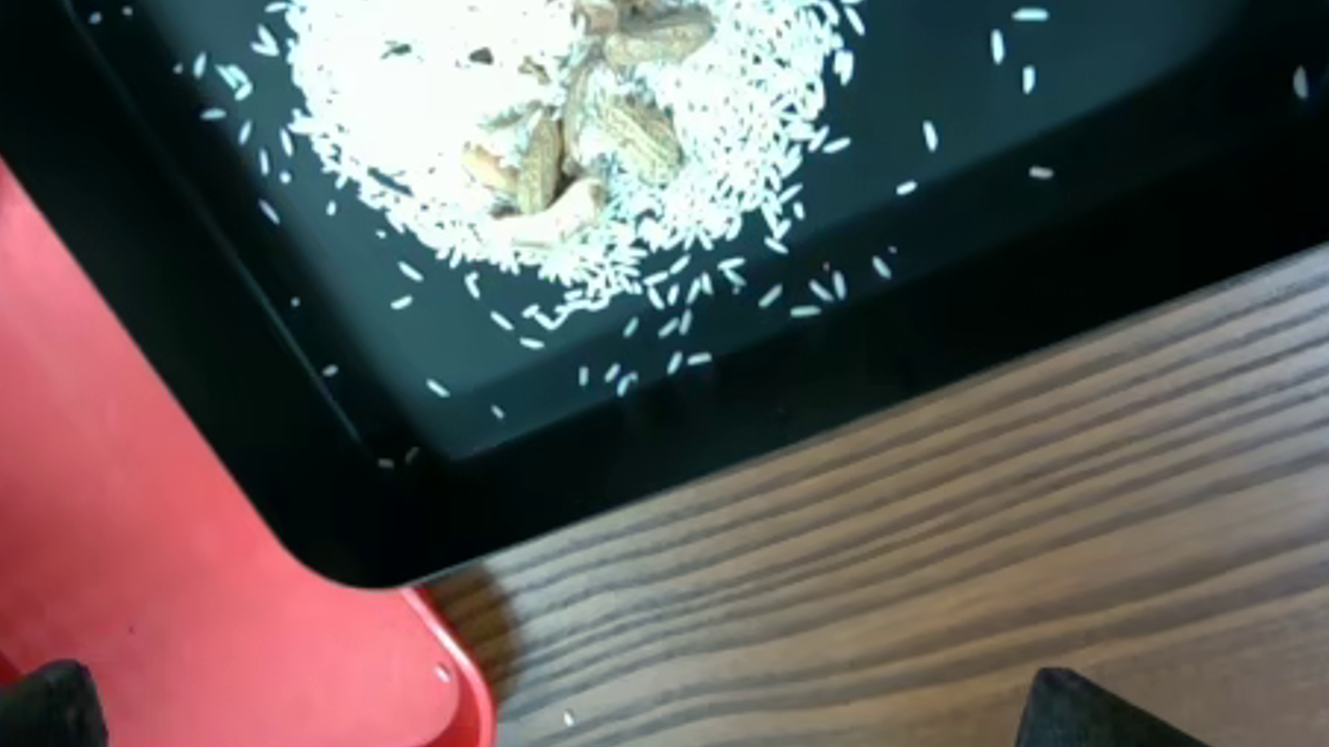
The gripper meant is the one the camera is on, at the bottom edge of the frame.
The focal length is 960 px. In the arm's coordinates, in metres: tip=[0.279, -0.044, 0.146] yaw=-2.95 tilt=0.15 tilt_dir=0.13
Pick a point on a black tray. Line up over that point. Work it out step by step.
Black tray: at (1224, 172)
Where the gripper would land: (654, 251)
Gap right in the picture ~ 0.122 m
Gap up in the picture ~ 0.025 m
Picture right, in the arm's axes = (cos(yaw), sin(yaw)) = (cos(-2.95), sin(-2.95)) = (-0.982, -0.190)
Picture up, in the arm's axes = (-sin(yaw), cos(yaw)) = (0.190, -0.982)
Move = gap right * picture right + gap up * picture up = 0.122 * (-0.982, -0.190) + 0.025 * (0.190, -0.982) = (-0.115, -0.048) m
New position = tip + move = (0.279, -0.044) + (-0.115, -0.048) = (0.164, -0.092) m
Distance to move = sqrt((-0.115)**2 + (-0.048)**2) = 0.125 m
Lined up already (within 0.02 m)? 0.125 >= 0.02, so no
